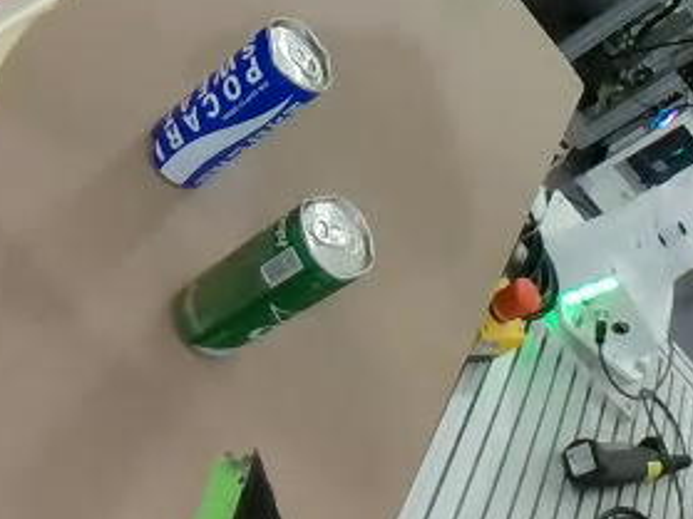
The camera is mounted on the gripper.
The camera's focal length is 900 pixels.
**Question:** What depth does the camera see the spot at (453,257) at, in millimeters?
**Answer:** 708

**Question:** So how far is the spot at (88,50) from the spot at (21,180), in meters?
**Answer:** 0.109

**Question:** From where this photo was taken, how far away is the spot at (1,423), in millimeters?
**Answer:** 410

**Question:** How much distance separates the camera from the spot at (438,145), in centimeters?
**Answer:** 76.0

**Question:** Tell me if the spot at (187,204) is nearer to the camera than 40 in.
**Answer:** Yes

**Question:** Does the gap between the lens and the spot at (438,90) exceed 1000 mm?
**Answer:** No

